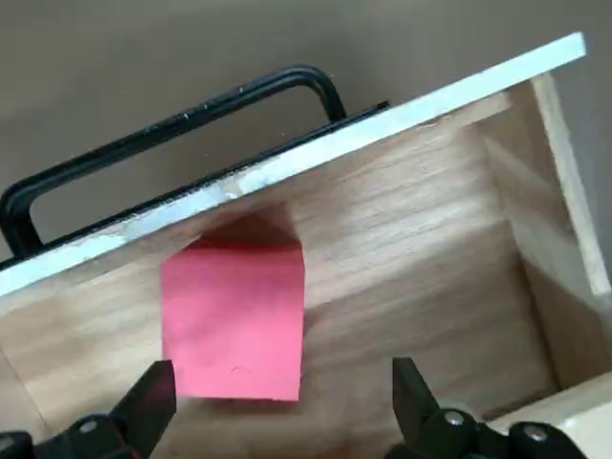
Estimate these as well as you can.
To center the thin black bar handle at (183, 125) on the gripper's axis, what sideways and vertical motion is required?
To line the gripper up with the thin black bar handle at (183, 125) in its own frame, it should move 4.6 cm to the left and 10.0 cm up.
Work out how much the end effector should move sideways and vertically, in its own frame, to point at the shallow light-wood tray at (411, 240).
Shift 6.7 cm to the right and 4.3 cm up.
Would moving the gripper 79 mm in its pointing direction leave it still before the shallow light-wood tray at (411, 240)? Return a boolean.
False
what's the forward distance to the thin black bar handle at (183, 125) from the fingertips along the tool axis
1.8 cm in the pointing direction.
